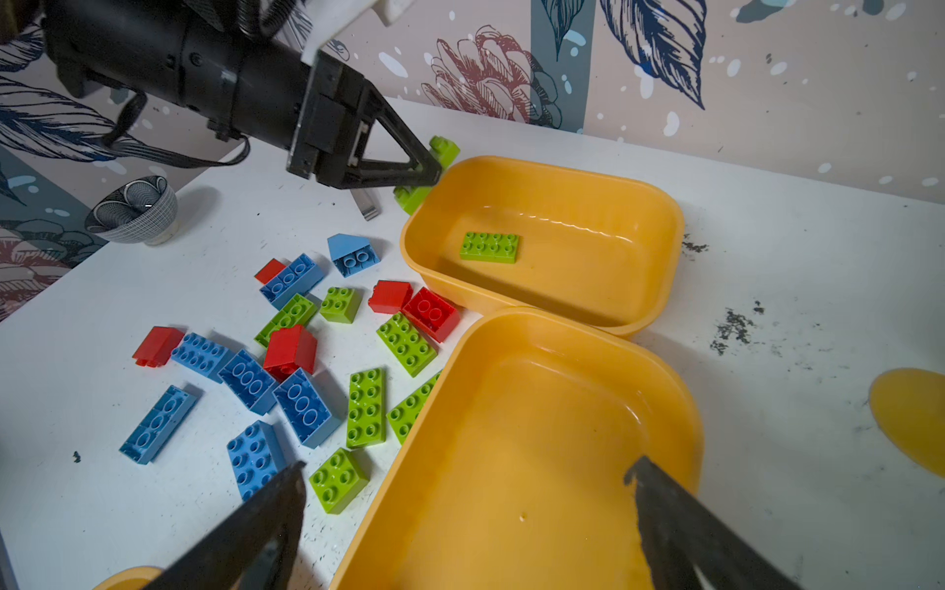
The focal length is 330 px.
After turning this image a quarter turn clockwise, is the blue brick seen at (152, 433) below or above the green lego seen at (339, 478)?
=> above
When laying out callouts, which side of the blue brick seen at (152, 433), left or right, is nearer the gripper?
=> right
